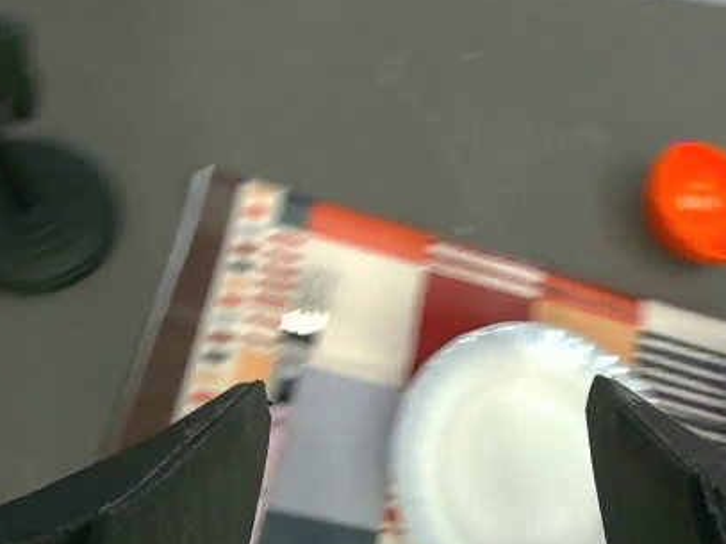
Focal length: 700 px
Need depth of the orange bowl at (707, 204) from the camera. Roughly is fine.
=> 59 centimetres
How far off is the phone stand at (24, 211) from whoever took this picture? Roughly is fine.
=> 46 centimetres
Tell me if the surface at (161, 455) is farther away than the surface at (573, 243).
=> No
